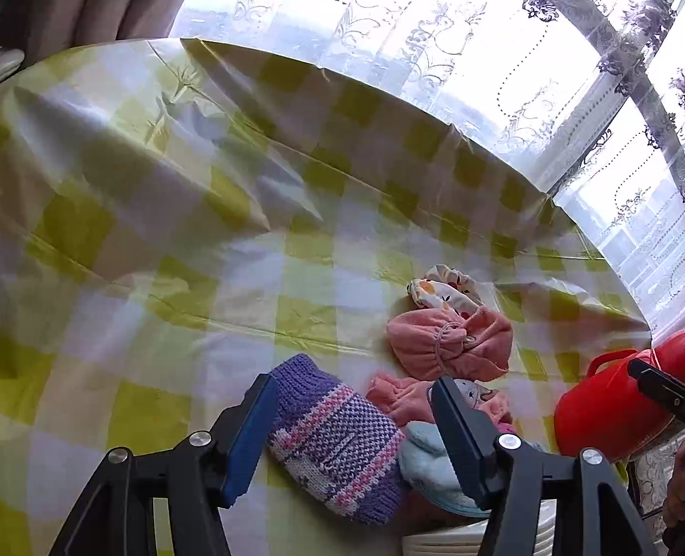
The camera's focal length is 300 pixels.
* **pixel (340, 288) distance to camera:** 31.5 centimetres
* **farther-by pixel (310, 292) vs pixel (501, 406):** 7.4 centimetres
* **pixel (547, 108) camera distance:** 41.2 centimetres
* **pixel (237, 144) depth:** 29.8 centimetres
* **far object pixel (548, 349) vs pixel (287, 79):** pixel (548, 349)
